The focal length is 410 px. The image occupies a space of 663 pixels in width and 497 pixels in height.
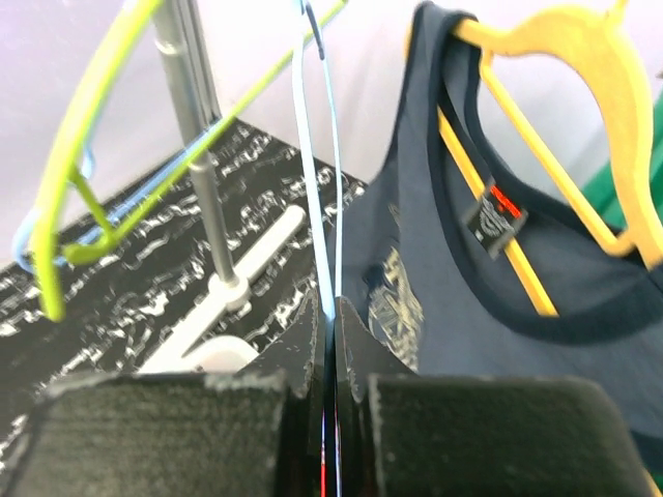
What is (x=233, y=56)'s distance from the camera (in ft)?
2.49

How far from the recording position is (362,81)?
632mm

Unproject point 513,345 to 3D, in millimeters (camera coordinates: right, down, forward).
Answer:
(107, 56, 244)

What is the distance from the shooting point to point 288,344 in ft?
0.31

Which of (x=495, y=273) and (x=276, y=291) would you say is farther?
(x=276, y=291)

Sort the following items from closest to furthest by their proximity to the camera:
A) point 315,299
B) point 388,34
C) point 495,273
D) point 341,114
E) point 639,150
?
point 315,299 < point 639,150 < point 495,273 < point 388,34 < point 341,114

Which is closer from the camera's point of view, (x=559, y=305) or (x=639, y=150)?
(x=639, y=150)

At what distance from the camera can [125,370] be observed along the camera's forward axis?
53.7 centimetres

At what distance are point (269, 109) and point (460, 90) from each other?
599 millimetres

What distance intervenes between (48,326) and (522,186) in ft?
2.07

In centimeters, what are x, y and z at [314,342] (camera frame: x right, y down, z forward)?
(-0.5, 2.1, 9.7)

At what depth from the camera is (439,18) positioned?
27.1 cm

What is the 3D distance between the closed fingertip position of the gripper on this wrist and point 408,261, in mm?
216

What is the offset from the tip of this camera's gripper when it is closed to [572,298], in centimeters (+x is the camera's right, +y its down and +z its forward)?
(12.1, 0.4, 5.3)

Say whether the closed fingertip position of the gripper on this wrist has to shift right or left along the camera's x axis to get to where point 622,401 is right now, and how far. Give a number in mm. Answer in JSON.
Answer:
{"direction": "right", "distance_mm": 25}

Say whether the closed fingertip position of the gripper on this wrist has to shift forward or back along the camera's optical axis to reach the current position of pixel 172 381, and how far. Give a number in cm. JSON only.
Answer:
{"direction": "back", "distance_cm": 11.5}

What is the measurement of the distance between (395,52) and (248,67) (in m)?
0.32

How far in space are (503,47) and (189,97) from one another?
0.25 metres

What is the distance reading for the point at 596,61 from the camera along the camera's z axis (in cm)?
17.5

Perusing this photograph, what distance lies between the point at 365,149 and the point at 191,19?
0.40 meters

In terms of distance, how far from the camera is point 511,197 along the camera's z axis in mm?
237

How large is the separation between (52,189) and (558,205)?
0.811 feet

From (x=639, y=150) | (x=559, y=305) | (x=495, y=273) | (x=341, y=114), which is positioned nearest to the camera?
(x=639, y=150)

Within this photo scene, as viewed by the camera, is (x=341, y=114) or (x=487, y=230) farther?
(x=341, y=114)

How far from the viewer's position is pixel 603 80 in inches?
6.72

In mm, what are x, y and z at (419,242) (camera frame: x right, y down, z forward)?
(69, -8, 336)

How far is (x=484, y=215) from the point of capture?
0.26 m
